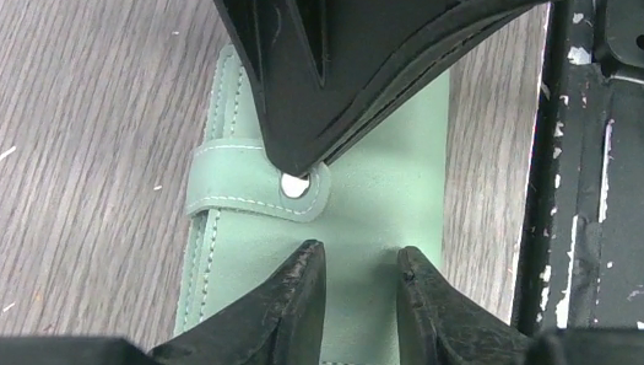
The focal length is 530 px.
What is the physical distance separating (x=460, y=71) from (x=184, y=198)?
0.352 ft

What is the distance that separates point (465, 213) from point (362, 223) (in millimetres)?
45

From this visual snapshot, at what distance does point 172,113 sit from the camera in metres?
0.187

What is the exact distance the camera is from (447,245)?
177mm

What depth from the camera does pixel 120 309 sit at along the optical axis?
0.562 ft

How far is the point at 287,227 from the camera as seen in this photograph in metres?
0.153

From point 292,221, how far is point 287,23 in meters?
0.058

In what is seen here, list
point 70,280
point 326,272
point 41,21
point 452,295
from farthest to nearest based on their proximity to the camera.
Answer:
1. point 41,21
2. point 70,280
3. point 326,272
4. point 452,295

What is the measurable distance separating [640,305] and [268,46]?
150 mm

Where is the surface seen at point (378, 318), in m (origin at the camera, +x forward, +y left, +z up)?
(0.151, -0.017, -0.039)

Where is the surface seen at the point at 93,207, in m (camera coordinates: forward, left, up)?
(0.179, 0.074, -0.008)

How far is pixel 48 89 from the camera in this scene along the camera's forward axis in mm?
188

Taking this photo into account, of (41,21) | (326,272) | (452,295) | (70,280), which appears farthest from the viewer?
(41,21)

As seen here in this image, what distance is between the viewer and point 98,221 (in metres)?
0.178

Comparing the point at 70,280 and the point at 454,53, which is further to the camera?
the point at 70,280

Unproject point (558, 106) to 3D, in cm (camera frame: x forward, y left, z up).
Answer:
(19.0, -8.8, 2.8)

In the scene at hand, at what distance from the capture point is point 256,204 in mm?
153

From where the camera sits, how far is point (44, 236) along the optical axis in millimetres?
176

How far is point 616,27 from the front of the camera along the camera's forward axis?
18.8 cm

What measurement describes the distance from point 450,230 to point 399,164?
0.036m

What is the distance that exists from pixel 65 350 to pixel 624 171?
0.642ft

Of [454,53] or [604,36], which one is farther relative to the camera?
[604,36]

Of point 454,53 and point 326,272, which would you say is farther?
point 326,272
